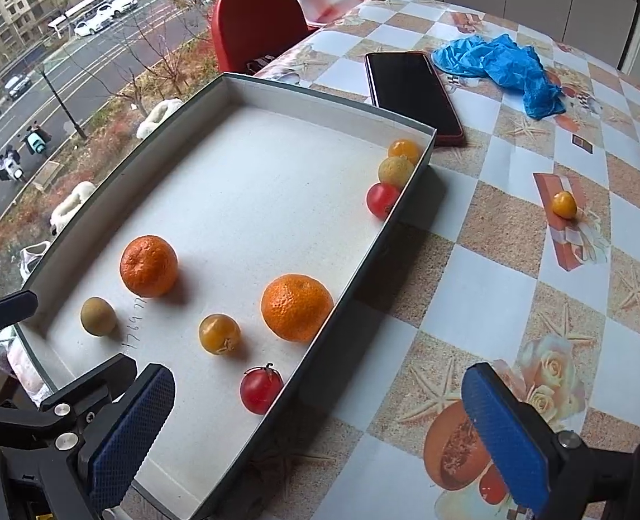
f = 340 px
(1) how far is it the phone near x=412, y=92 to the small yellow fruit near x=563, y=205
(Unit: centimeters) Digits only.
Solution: 17.5
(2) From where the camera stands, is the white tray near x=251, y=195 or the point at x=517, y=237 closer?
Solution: point at x=517, y=237
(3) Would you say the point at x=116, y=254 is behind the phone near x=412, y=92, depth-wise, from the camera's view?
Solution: no
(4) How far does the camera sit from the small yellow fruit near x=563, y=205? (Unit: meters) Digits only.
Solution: 0.208
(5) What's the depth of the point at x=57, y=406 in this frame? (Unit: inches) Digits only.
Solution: 3.7
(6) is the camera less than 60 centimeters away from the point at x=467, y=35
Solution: yes
